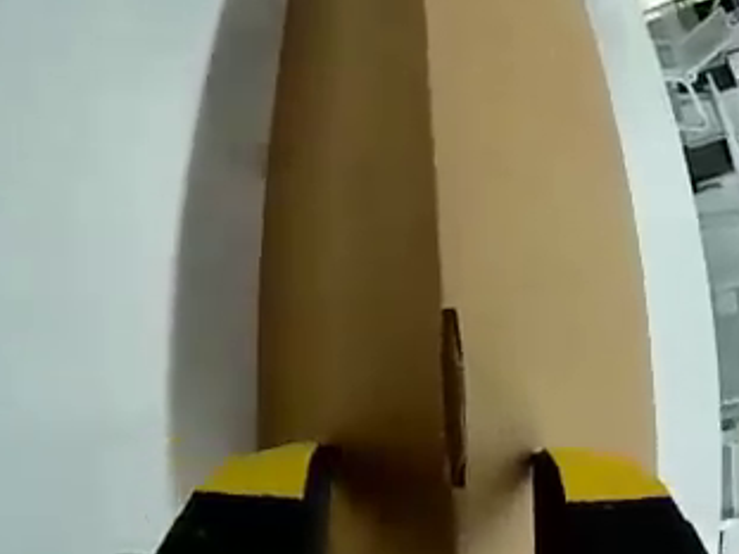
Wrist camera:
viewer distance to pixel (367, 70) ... 149mm
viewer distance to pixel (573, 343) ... 147mm
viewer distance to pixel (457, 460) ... 105mm
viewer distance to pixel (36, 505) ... 119mm
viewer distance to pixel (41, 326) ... 132mm
